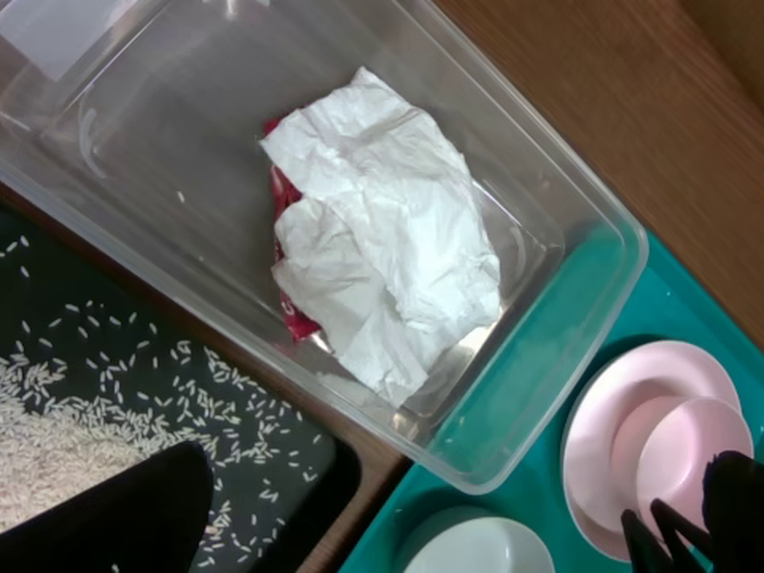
- gap fingertips the white napkin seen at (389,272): 21.9 cm
- the red packet L/R of the jaws: left
- the pale pink plate seen at (669,368) left or right of hand: right
- fingertip advance needed to reach the pale pink plate seen at (669,368): 29.3 cm
